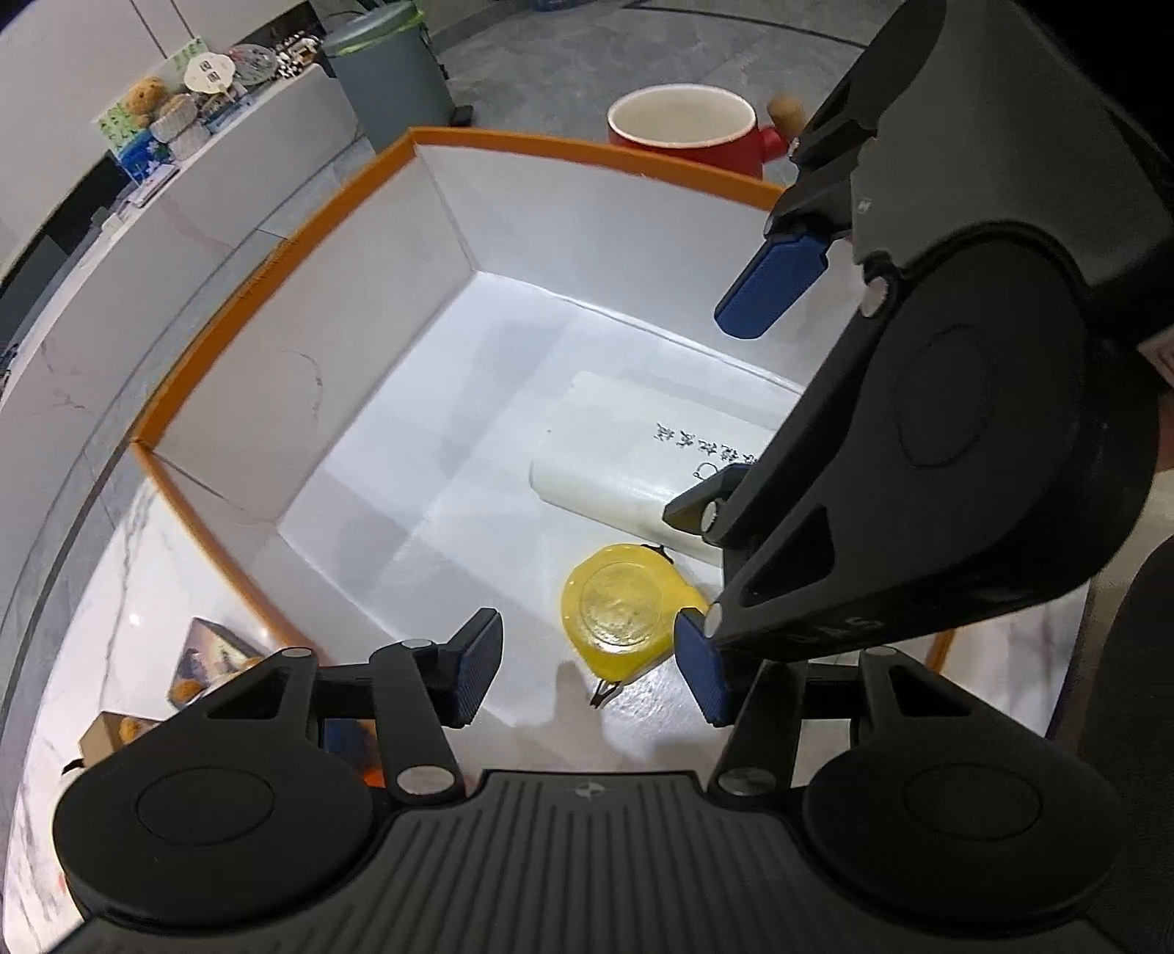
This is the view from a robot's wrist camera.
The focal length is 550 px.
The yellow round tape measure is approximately 5.0 cm in width.
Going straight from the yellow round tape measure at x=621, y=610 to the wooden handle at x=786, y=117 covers 26.8 cm.
